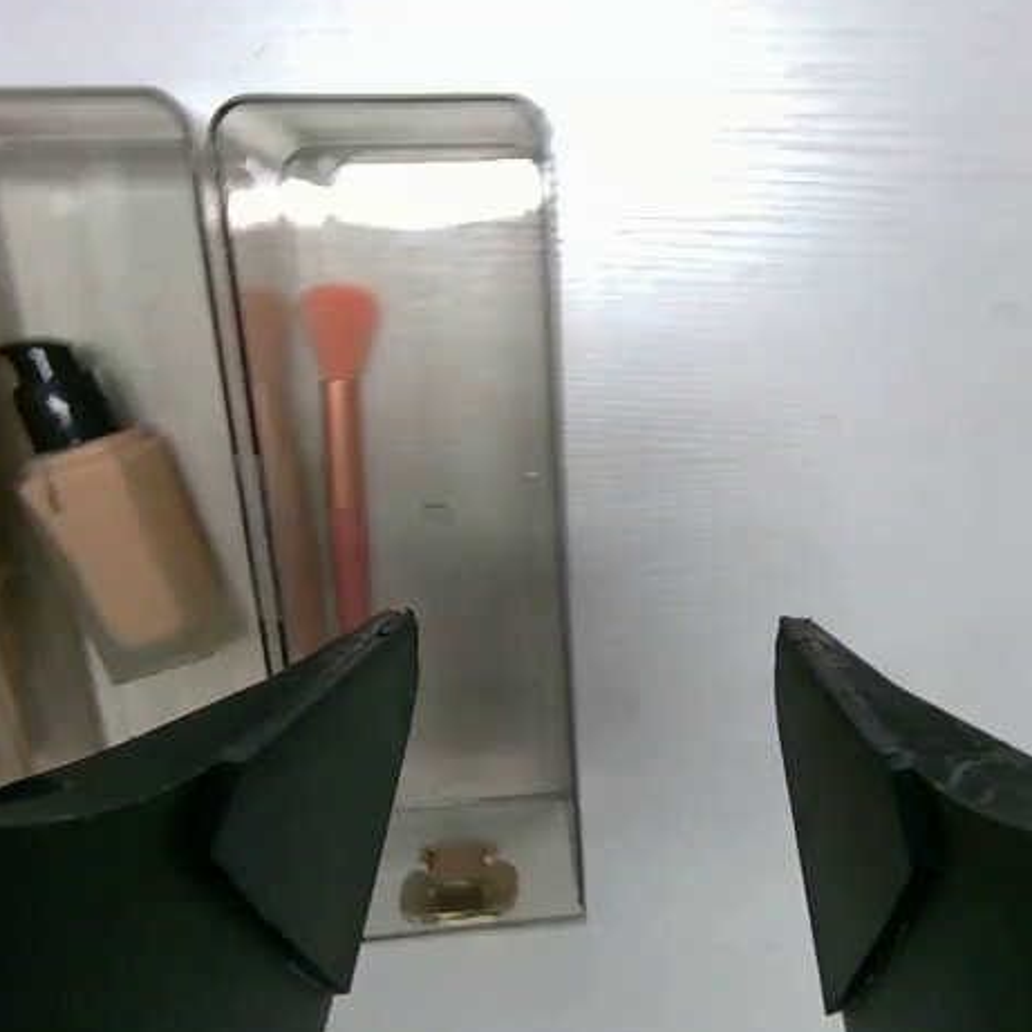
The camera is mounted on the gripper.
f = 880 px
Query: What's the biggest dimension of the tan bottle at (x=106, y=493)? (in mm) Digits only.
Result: 100
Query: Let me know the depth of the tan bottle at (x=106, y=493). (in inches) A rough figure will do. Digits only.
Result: 10
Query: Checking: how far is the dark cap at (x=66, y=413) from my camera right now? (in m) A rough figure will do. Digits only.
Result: 0.24
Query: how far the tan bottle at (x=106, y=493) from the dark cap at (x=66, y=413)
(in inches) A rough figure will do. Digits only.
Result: 1
